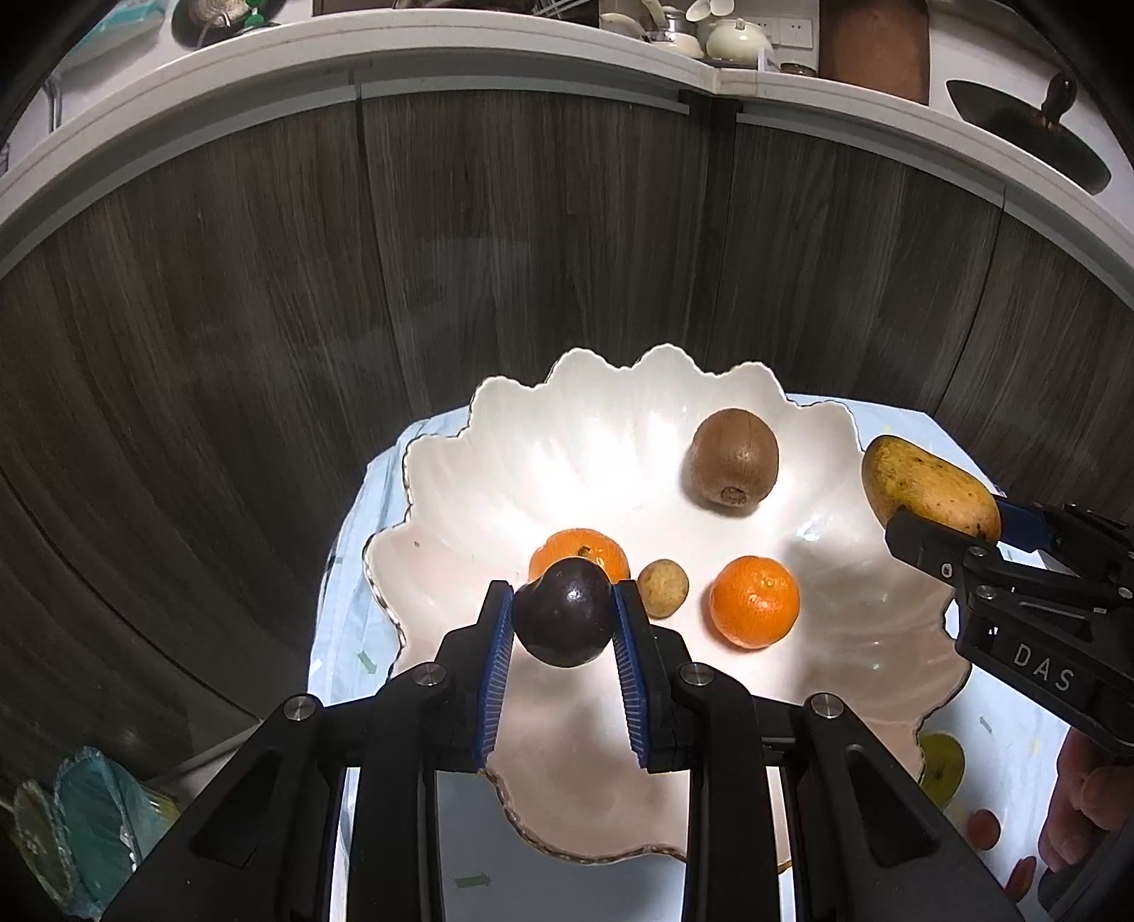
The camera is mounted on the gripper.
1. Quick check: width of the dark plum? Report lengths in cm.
2.8 centimeters.
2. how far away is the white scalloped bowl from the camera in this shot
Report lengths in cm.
26.9 centimeters.
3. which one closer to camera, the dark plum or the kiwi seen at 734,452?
The dark plum.
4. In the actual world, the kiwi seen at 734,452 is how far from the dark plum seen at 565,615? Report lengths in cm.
16.7 centimeters.
